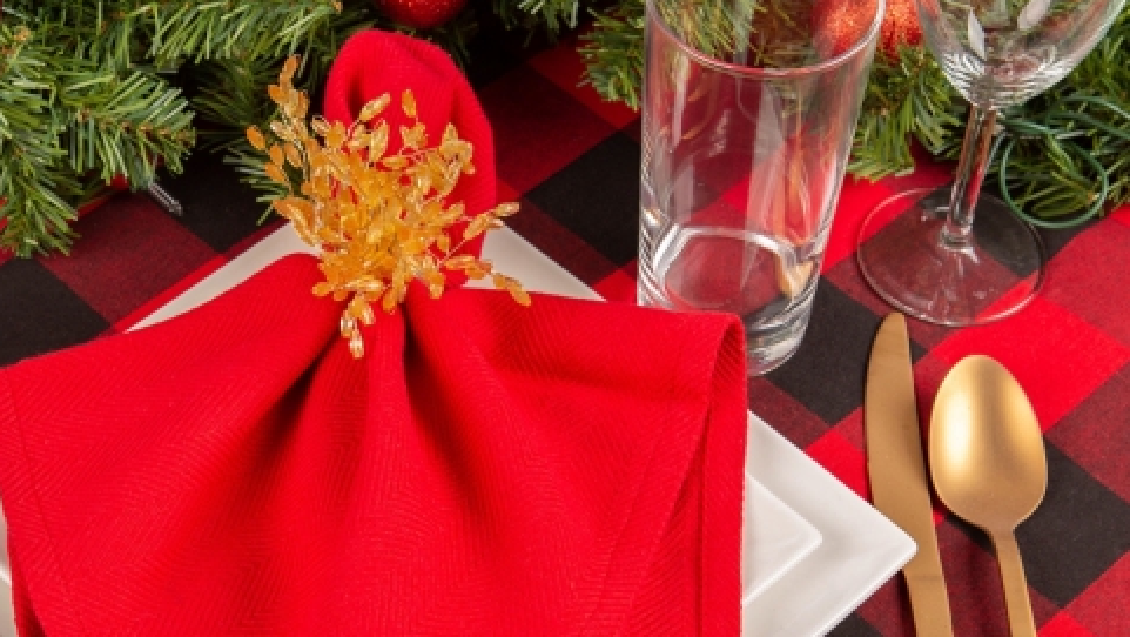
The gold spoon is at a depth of 87.6 cm.
